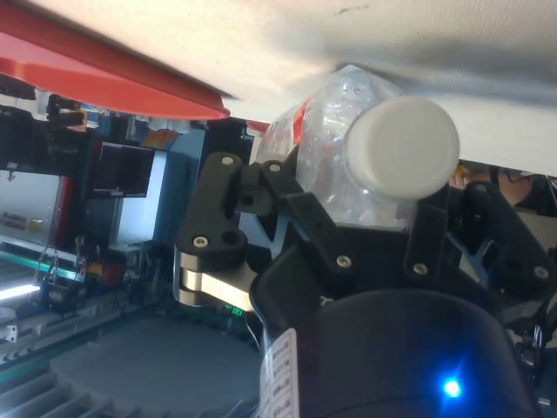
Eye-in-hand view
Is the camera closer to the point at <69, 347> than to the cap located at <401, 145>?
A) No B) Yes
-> A) No
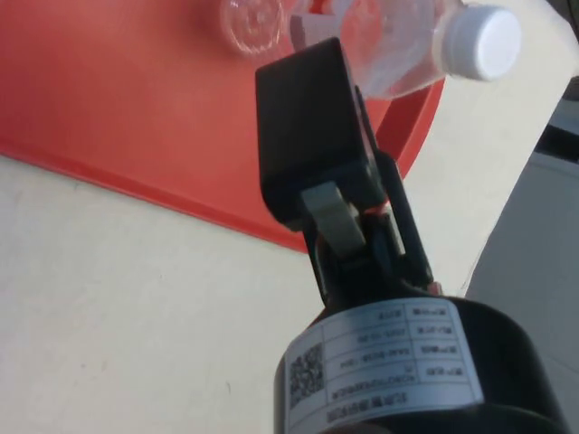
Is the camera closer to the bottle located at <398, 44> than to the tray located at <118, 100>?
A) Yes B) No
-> A) Yes
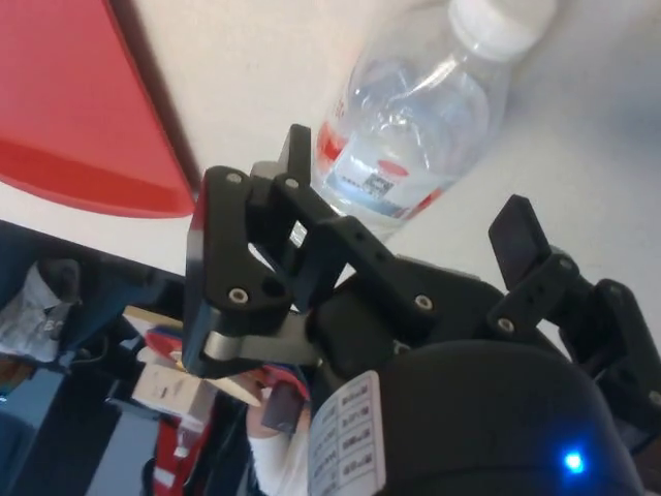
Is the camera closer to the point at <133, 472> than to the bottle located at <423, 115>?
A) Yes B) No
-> B) No
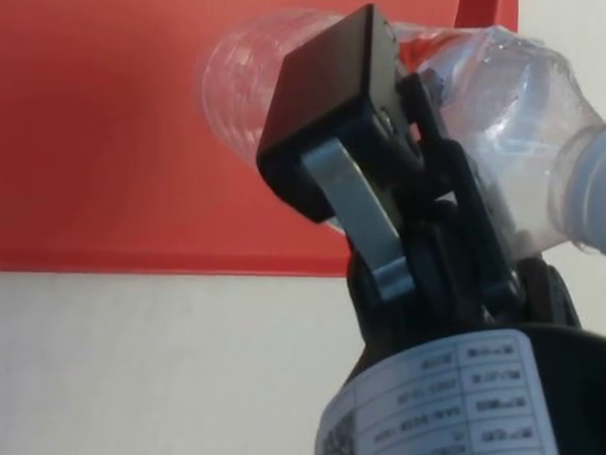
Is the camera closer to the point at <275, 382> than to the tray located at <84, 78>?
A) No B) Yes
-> A) No
